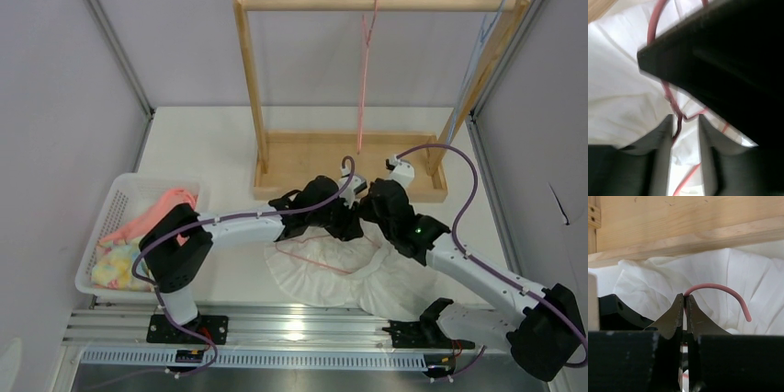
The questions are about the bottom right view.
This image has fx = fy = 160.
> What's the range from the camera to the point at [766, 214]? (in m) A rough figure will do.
0.27 metres
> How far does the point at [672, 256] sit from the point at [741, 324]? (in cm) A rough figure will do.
17 centimetres
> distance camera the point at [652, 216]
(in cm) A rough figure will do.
35 centimetres
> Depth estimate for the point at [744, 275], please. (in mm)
261 millimetres
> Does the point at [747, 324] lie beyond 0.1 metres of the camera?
yep
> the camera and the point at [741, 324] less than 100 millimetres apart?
nope
